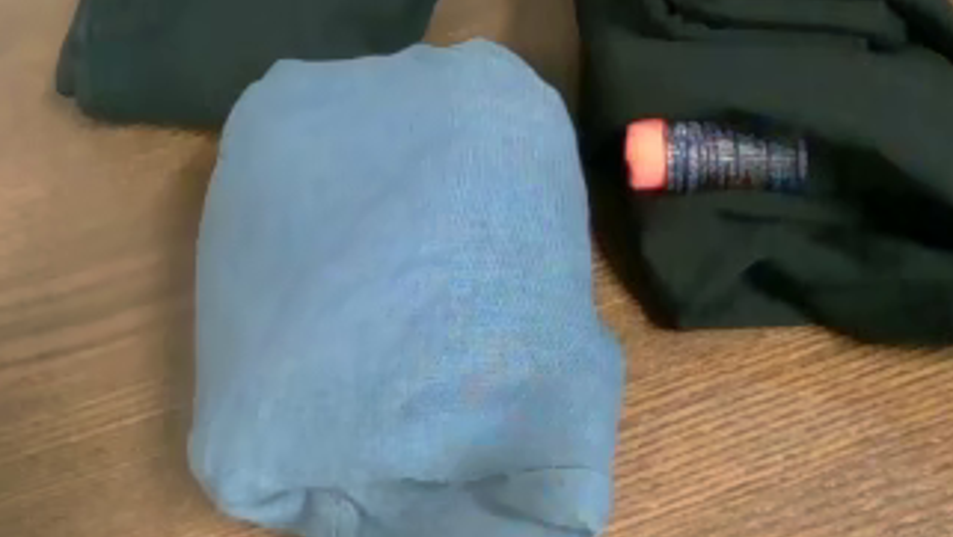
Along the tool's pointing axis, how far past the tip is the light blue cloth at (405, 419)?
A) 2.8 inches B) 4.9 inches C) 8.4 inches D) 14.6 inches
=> A)
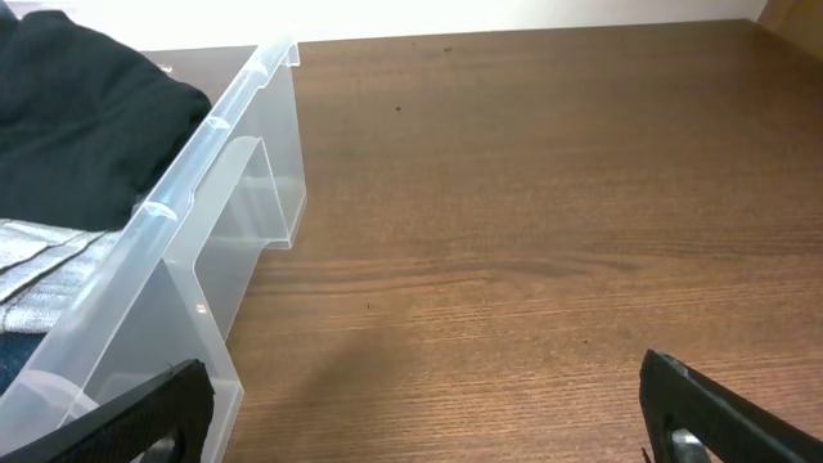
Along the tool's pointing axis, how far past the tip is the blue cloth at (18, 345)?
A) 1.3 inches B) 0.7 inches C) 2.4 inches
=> C)
